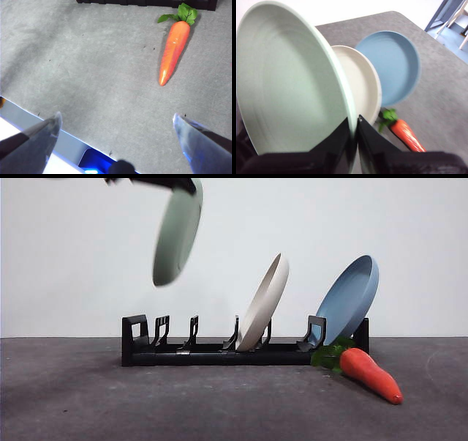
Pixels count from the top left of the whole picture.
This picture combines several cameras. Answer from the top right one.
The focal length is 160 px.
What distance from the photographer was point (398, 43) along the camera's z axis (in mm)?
420

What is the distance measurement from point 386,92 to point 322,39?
0.36 meters

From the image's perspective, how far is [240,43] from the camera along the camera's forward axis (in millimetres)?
183

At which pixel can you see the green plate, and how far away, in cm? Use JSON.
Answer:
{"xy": [291, 91], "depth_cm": 18.3}

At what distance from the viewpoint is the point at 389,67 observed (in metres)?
0.44

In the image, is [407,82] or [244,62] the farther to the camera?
[407,82]

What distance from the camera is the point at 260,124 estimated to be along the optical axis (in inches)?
8.60

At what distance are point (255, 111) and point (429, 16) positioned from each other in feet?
4.75

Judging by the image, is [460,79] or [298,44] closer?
[298,44]

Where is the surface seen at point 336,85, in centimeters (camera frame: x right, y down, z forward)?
(-1.5, -0.1, 13.9)

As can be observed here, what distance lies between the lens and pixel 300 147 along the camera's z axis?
19.2 centimetres

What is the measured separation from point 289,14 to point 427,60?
666 millimetres

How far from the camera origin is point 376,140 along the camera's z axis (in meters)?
0.09

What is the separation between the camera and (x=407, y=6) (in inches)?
38.93

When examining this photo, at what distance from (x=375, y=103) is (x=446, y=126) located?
320 mm

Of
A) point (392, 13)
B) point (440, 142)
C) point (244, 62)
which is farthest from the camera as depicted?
point (392, 13)

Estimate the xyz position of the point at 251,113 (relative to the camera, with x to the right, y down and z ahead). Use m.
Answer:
(-0.135, 0.035, 0.216)

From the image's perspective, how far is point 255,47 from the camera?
7.32 inches
